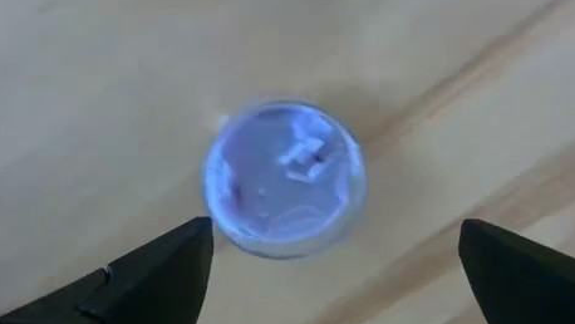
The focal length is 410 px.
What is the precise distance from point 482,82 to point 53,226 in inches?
7.32

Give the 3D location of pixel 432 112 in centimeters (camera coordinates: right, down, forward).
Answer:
(6.0, -2.1, 16.7)

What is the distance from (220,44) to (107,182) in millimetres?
71

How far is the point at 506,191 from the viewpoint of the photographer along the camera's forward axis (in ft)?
0.585

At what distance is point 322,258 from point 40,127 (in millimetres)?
125

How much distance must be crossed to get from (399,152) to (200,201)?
8.6cm

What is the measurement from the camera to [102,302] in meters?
0.063

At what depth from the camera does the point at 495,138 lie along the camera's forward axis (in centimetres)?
17.2

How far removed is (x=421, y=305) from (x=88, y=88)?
17.2 centimetres

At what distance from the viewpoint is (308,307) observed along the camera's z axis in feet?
0.611

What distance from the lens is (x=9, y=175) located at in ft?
0.530

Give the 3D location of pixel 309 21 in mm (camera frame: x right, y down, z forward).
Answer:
(8, -53, 154)

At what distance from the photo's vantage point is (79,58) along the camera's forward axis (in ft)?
0.499

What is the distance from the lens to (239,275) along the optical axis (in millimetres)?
179

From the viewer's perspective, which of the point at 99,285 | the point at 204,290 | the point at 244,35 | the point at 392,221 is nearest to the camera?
the point at 99,285

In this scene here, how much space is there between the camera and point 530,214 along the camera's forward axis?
18.2 centimetres

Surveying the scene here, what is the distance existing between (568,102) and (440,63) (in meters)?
0.062

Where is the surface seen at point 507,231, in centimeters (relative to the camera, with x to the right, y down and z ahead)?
(5.2, 1.7, 9.4)

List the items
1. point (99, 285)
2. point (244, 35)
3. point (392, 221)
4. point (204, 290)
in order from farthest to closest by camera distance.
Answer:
1. point (392, 221)
2. point (244, 35)
3. point (204, 290)
4. point (99, 285)

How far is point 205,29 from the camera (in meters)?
0.152

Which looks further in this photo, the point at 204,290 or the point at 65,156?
the point at 65,156

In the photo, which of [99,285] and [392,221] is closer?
[99,285]

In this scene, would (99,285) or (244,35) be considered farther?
(244,35)
